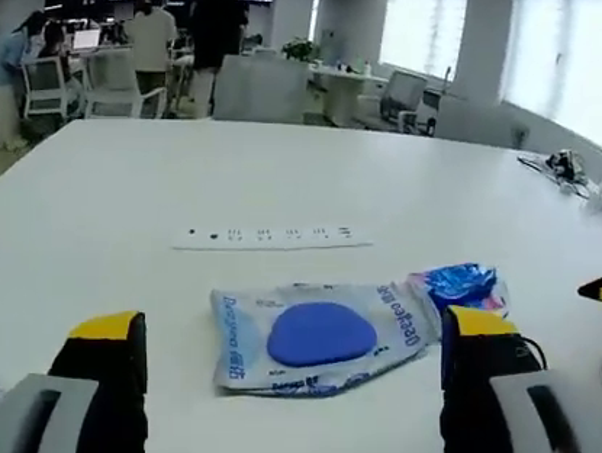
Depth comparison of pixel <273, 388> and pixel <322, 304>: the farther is pixel <322, 304>.
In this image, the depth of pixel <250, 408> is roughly 226 millimetres.
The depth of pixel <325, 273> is 389 millimetres.
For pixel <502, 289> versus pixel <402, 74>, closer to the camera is pixel <502, 289>.
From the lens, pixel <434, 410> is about 235 millimetres away.
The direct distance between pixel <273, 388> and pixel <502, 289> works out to 344 millimetres.
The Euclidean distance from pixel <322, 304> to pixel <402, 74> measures 3042 millimetres.
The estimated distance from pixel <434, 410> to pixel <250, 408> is 168 millimetres.
